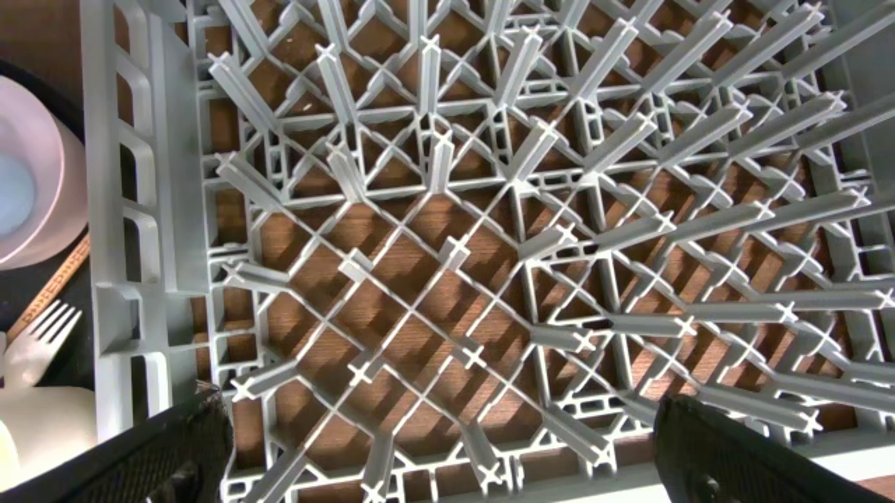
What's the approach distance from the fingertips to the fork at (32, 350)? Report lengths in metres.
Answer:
0.152 metres
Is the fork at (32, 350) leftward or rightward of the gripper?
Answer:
Left
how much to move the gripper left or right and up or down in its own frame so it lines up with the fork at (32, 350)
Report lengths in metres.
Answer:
Left: 0.253 metres, down: 0.099 metres
